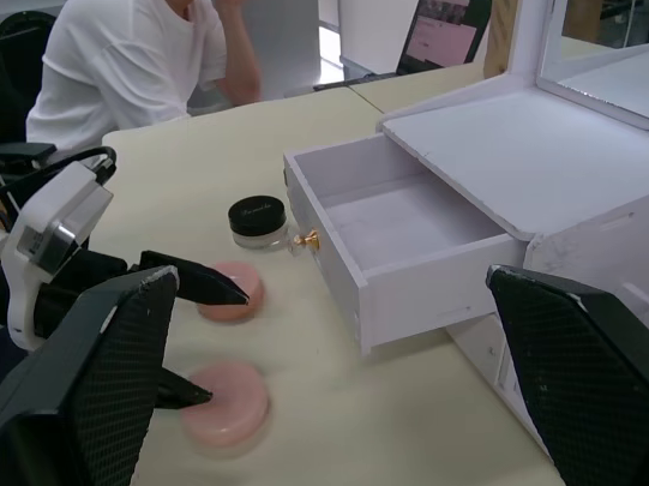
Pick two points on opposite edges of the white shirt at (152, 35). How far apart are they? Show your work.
True span ≈ 39.4 cm
Edge pixels: (43, 72), (216, 14)
Span in the image = √((216 - 43)² + (72 - 14)²) = 182 px
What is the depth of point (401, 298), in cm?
23.0
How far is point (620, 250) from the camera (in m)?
0.24
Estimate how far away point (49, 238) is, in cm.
22.8
